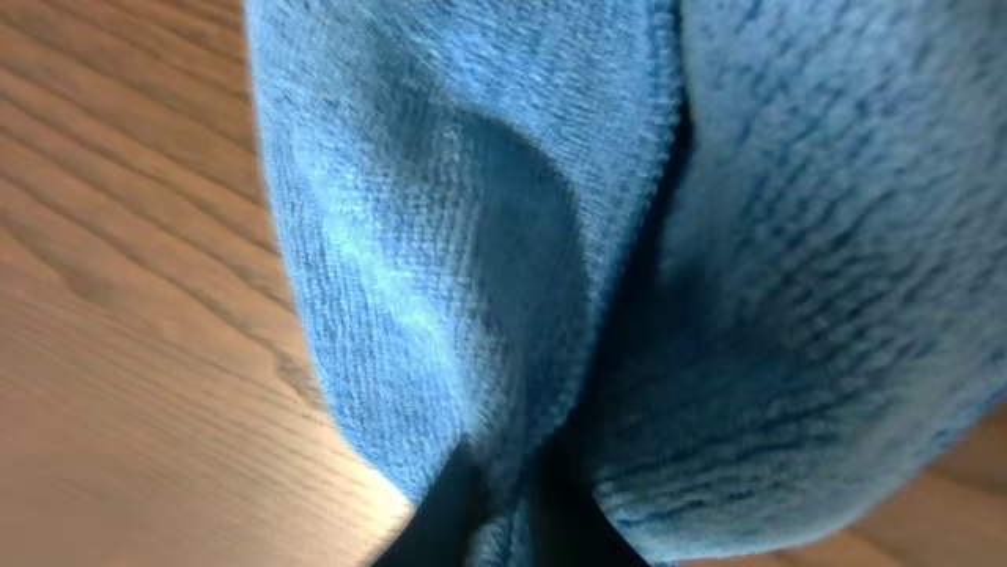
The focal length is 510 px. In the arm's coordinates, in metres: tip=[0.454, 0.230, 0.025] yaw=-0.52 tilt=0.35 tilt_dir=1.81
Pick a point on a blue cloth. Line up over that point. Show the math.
Blue cloth: pixel (652, 199)
Spot straight below the gripper: (534, 395)
Gap right in the picture ≈ 0.026 m
Gap up in the picture ≈ 0.049 m
Picture right, in the arm's axes = (cos(yaw), sin(yaw)) = (cos(-0.52), sin(-0.52)) = (0.868, -0.497)
Picture up, in the arm's axes = (-sin(yaw), cos(yaw)) = (0.497, 0.868)
Move = gap right × picture right + gap up × picture up = 0.026 × (0.868, -0.497) + 0.049 × (0.497, 0.868) = (0.047, 0.030) m
Goal = tip + move = (0.454, 0.230) + (0.047, 0.030) = (0.501, 0.260) m
Length of the move = √(0.047² + 0.030²) = 0.056 m
Lined up already (within 0.02 m)? 0.056 ≥ 0.02, so no
